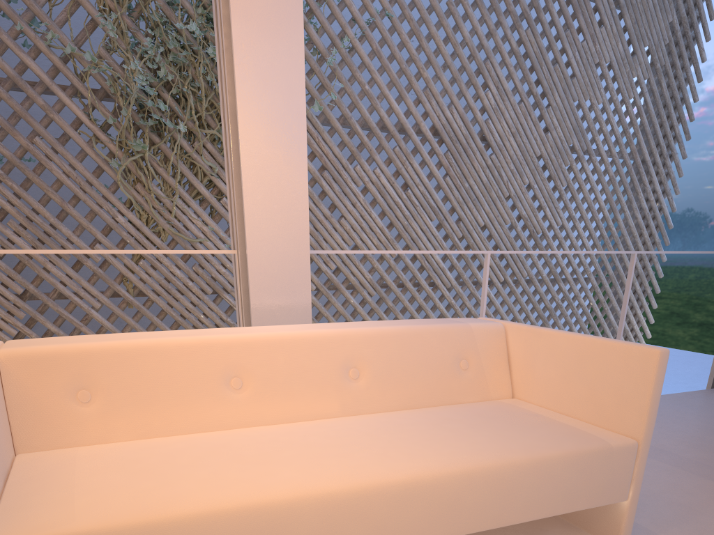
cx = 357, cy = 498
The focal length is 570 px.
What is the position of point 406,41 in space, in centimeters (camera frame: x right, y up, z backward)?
(25, 225, -282)

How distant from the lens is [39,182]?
7.54 feet

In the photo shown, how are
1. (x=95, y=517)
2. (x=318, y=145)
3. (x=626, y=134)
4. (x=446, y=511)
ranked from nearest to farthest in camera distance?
(x=95, y=517) → (x=446, y=511) → (x=318, y=145) → (x=626, y=134)

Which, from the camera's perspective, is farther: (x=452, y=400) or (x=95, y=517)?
(x=452, y=400)

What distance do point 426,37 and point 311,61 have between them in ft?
2.35

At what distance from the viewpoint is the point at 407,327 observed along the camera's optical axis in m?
1.12

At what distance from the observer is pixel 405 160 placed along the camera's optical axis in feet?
9.93

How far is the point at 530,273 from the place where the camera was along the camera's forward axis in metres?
3.71

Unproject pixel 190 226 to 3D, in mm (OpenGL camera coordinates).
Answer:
(-762, 1245, -2630)

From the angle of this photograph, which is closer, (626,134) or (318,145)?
(318,145)

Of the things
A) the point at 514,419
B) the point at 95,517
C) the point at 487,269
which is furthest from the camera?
the point at 487,269

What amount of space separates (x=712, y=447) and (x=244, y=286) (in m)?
1.30

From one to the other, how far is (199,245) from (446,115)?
1540 millimetres

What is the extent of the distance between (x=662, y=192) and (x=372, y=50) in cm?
254

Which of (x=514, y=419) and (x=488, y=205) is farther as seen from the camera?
(x=488, y=205)

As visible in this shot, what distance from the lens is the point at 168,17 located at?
2329 mm

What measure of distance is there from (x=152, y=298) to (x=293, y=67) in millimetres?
1680

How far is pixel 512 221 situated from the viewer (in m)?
3.51

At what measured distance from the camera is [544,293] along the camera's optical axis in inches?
151

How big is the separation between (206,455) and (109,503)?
0.18 m

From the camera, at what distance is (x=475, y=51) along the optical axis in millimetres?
3012

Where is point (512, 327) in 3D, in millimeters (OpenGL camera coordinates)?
(320, 351, -1183)

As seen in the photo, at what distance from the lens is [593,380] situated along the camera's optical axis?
1.01 m
